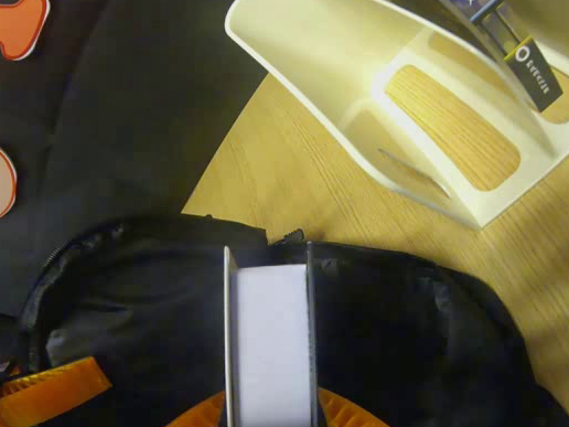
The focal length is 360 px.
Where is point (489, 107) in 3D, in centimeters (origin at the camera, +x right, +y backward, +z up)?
(16.5, -24.1, 10.1)

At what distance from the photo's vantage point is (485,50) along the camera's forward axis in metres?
0.156

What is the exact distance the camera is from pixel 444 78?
0.921 feet

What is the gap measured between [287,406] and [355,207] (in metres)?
0.262

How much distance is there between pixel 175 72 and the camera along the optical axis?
1.649 feet

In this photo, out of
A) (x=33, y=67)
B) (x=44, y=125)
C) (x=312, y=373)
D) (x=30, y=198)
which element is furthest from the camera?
(x=30, y=198)

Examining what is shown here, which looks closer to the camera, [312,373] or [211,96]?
[312,373]

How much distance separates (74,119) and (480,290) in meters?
0.595

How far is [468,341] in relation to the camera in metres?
0.198

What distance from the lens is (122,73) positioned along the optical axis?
461 millimetres

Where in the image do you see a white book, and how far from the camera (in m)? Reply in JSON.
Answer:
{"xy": [270, 362], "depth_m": 0.125}

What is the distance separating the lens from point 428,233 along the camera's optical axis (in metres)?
0.275

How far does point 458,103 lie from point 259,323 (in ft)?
0.864

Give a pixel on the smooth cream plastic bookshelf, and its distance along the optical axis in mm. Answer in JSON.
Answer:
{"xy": [367, 54], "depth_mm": 326}

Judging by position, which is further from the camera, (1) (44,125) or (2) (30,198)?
(2) (30,198)

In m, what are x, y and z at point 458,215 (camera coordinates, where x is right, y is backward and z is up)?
(0.111, -0.207, 0.001)

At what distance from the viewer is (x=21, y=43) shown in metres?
0.328

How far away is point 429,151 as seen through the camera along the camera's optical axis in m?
0.288

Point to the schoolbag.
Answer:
(411,340)

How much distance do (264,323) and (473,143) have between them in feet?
0.758
